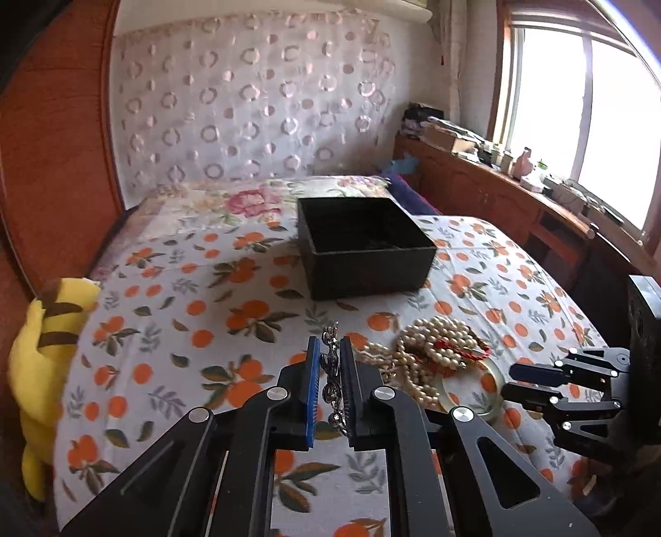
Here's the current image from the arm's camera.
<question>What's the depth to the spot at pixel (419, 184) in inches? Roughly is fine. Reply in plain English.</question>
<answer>The camera is separated from the spot at pixel (419, 184) by 73 inches.</answer>
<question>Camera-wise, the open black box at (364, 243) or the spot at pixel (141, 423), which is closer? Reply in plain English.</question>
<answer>Between the open black box at (364, 243) and the spot at pixel (141, 423), the one that comes first in depth is the spot at pixel (141, 423).</answer>
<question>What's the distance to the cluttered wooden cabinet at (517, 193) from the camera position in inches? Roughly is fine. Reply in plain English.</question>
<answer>The camera is separated from the cluttered wooden cabinet at (517, 193) by 42 inches.</answer>
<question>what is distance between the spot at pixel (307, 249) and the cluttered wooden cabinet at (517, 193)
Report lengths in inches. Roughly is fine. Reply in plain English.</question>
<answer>distance from the spot at pixel (307, 249) to the cluttered wooden cabinet at (517, 193) is roughly 55 inches</answer>
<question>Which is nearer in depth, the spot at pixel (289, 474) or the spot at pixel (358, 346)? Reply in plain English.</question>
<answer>Comparing how far the spot at pixel (289, 474) and the spot at pixel (358, 346) are from the camera, the nearer is the spot at pixel (289, 474).</answer>
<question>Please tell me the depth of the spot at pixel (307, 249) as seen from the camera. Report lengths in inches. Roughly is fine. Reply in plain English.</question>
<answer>Seen from the camera, the spot at pixel (307, 249) lies at a depth of 10 inches.</answer>
